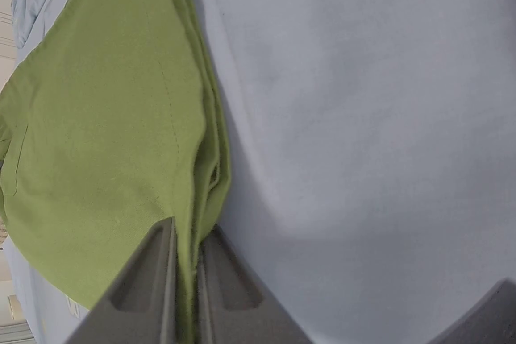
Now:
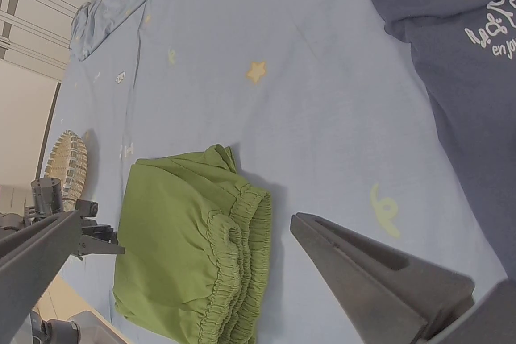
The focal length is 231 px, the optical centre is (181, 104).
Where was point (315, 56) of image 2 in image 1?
[260, 147]
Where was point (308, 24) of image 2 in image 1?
[252, 9]
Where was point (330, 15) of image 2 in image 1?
out of view
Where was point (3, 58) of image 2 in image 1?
out of view
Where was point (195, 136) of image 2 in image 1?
hidden
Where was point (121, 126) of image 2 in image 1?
hidden
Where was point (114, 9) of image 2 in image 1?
out of view
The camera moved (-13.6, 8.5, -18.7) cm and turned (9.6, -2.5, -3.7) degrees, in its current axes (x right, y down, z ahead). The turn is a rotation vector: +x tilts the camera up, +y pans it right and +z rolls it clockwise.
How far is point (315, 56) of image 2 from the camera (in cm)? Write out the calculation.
Match in image 1: (260, 147)
Lens distortion: too large to triangulate
Depth by eye ≈ 25.4 cm
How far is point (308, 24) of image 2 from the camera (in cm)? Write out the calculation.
Match in image 1: (252, 9)
Lens distortion: too large to triangulate
Depth by eye ≈ 27.2 cm
